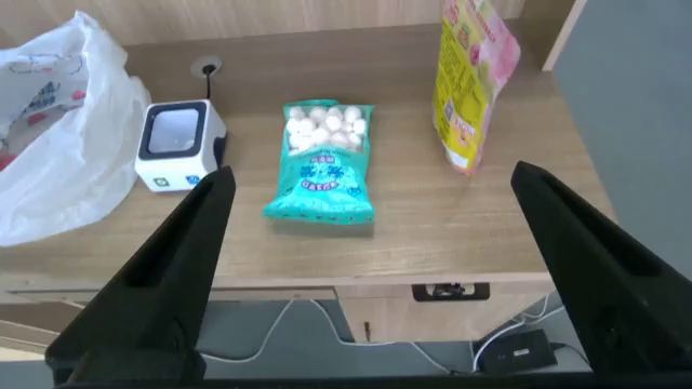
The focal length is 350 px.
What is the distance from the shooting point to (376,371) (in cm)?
99.5

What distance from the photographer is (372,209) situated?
446 mm

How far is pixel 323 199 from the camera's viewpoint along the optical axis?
445mm

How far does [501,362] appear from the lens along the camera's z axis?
105.8cm

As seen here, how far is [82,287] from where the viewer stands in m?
0.447

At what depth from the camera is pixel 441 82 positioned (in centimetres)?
45.0
